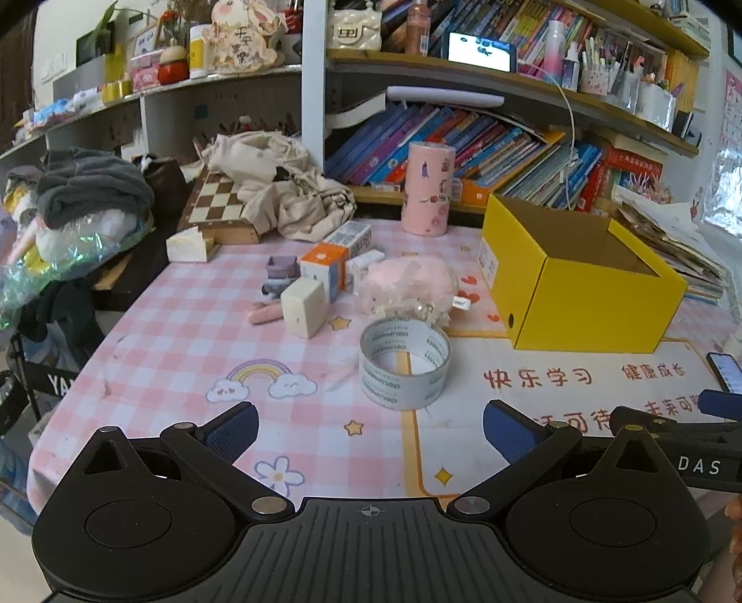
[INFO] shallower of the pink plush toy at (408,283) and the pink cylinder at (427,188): pink plush toy
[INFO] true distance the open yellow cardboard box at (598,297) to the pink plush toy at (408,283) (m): 0.214
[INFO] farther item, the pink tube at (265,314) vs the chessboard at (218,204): chessboard
